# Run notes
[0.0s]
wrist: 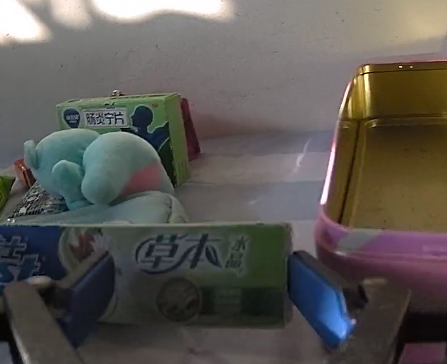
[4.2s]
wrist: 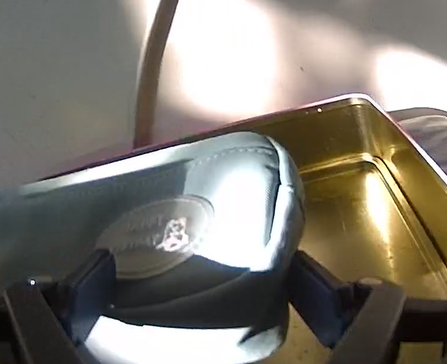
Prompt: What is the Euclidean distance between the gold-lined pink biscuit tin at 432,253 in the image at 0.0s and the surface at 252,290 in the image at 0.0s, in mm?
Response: About 78 mm.

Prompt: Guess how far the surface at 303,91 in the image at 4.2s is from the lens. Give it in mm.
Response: It's 398 mm away.

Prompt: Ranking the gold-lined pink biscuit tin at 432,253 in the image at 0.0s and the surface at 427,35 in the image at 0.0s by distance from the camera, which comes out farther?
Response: The surface at 427,35 in the image at 0.0s, it's more distant.

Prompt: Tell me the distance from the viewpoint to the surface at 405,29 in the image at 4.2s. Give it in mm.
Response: 381 mm from the camera.

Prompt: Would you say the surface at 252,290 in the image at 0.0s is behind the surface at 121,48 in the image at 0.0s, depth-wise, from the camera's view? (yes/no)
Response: no

